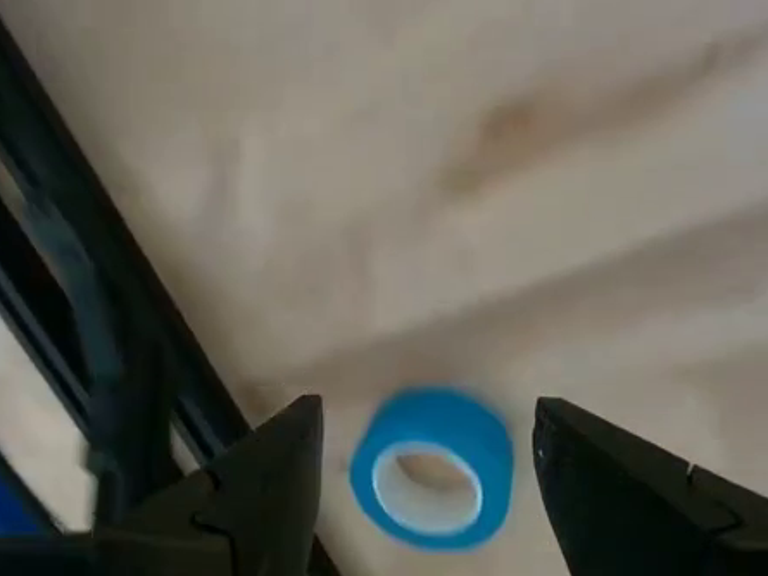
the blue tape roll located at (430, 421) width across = 62 millimetres.
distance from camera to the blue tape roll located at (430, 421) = 216 millimetres.
